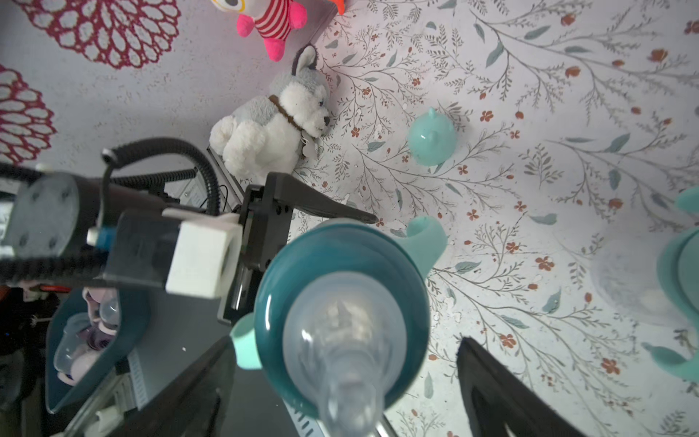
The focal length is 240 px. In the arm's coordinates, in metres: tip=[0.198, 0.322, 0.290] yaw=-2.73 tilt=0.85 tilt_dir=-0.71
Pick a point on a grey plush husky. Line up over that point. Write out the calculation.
Grey plush husky: at (256, 137)
Spot straight below the gripper: (438, 309)
Offset right in the picture ≈ -0.247 m
Offset up in the picture ≈ 0.245 m
Picture right, in the arm's axes = (cos(yaw), sin(yaw)) = (cos(-2.73), sin(-2.73)) = (-0.916, -0.400)
Picture up, in the arm's axes = (-sin(yaw), cos(yaw)) = (0.400, -0.916)
Move = offset right * picture right + offset up * picture up = -0.247 * (-0.916, -0.400) + 0.245 * (0.400, -0.916) = (0.324, -0.126) m
Target = tip + move = (0.198, 0.322) + (0.324, -0.126) = (0.522, 0.196) m
Distance to move = sqrt(0.324^2 + (-0.126)^2) = 0.348 m
Lined up already (within 0.02 m)? 0.348 >= 0.02, so no
